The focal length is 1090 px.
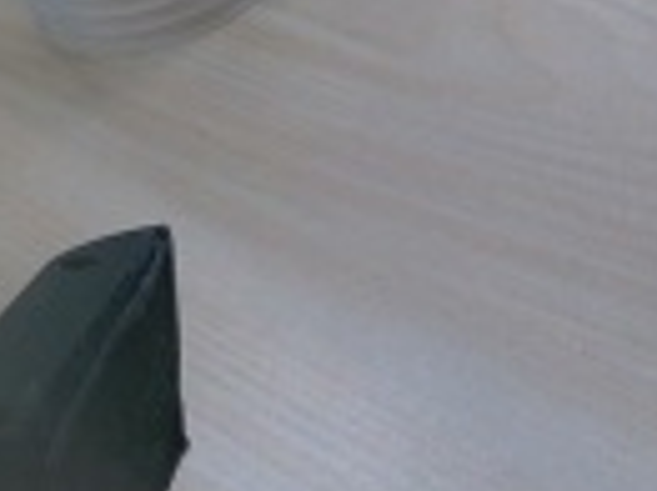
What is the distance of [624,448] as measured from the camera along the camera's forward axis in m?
0.155

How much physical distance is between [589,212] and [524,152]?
19mm

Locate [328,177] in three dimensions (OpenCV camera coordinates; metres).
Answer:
(0.000, -0.013, 0.204)

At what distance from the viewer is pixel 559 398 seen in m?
0.163

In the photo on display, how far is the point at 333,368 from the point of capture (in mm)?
177

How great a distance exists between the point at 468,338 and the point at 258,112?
71 mm

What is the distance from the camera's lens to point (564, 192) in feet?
0.613

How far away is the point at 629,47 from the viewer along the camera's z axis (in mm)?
204

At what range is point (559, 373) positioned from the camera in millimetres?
166

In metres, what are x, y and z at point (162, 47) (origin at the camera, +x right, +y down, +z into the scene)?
(-0.035, -0.043, 0.240)

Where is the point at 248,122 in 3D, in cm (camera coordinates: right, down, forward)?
(-1.5, -2.4, 21.9)

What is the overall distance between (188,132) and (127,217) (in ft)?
0.074

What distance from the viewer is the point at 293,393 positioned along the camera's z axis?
0.581 feet

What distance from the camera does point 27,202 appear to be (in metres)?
0.221

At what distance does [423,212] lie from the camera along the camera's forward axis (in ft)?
0.632
